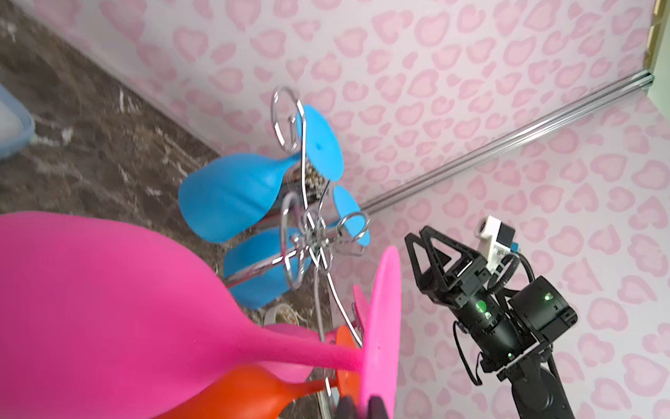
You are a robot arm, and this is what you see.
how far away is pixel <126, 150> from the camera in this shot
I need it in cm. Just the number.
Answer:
58.8
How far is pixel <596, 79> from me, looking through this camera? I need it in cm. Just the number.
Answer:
84.4
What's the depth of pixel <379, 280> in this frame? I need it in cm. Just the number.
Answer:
10.5
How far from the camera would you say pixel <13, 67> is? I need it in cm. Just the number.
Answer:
48.6
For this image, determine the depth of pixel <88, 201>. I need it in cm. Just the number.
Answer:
50.2
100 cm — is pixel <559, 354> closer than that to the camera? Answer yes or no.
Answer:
Yes.
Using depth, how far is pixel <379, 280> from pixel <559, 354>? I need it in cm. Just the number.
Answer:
84.0
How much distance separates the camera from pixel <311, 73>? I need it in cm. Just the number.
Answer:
72.6
